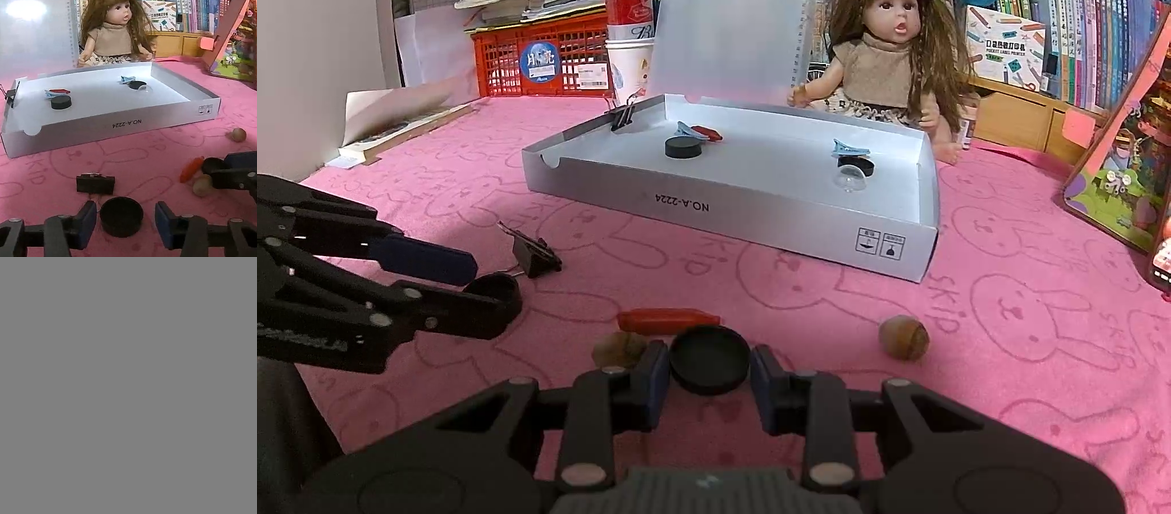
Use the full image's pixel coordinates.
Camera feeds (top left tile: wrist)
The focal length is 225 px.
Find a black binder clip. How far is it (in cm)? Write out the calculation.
Location: (95, 184)
Edge pixels: (76, 182), (114, 184)
Size in the image = sqrt((114 - 76)^2 + (184 - 182)^2) = 38 px
Actual size ≈ 3.5 cm
Depth = focal length * actual size / size in the image = 225 * 3.5 / 38 = 20.7 cm
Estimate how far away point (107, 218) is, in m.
0.17
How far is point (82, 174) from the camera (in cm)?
21.3
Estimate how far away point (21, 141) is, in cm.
23.0
